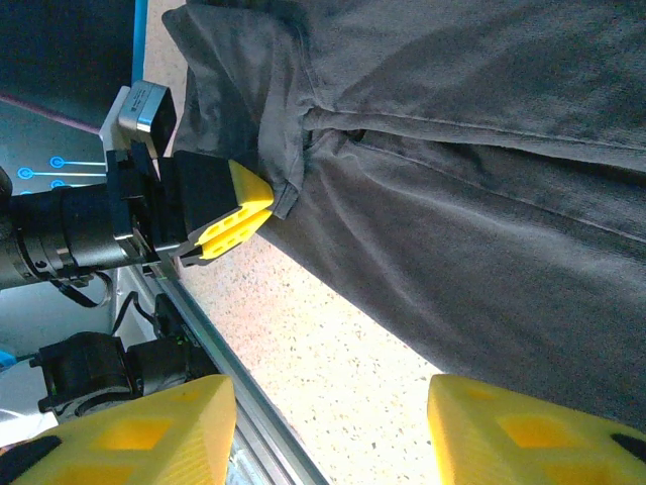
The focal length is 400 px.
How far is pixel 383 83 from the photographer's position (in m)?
0.210

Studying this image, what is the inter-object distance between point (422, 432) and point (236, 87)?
0.912 feet

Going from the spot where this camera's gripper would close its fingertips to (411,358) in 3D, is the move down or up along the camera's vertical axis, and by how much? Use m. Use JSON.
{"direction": "down", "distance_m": 0.033}

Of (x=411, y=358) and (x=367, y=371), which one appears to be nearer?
(x=411, y=358)

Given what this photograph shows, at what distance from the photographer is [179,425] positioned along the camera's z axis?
0.067 m

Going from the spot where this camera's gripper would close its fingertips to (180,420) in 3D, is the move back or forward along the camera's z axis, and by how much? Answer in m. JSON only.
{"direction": "back", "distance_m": 0.025}

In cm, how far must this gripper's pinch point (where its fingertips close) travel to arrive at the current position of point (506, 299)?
12.8

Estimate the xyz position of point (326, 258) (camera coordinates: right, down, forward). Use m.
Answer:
(0.001, 0.008, 0.276)

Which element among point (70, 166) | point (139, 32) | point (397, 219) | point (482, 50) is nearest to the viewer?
point (482, 50)

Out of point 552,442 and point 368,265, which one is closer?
point 552,442

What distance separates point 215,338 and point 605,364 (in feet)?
1.241

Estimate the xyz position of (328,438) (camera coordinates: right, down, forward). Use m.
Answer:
(0.003, 0.149, 0.306)

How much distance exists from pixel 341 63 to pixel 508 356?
6.99 inches

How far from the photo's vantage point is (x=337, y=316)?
283 millimetres

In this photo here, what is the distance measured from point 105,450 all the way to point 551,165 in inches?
6.93

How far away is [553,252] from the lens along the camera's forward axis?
0.168m

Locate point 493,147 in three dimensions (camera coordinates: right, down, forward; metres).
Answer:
(0.077, -0.045, 0.179)

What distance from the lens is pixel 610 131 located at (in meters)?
0.145

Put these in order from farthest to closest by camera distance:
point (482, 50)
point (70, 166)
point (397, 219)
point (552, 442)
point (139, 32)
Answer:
point (70, 166)
point (139, 32)
point (397, 219)
point (482, 50)
point (552, 442)

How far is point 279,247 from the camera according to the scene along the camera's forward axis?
0.321 m

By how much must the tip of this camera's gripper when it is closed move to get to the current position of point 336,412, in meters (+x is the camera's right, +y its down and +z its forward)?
(0.008, 0.090, 0.202)

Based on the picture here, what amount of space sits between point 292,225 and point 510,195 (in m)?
0.169

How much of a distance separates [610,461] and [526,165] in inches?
5.44

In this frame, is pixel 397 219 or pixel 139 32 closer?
pixel 397 219

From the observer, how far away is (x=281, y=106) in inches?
10.01

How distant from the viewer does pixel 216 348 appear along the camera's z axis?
437 mm

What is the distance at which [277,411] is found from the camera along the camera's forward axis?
0.357 metres
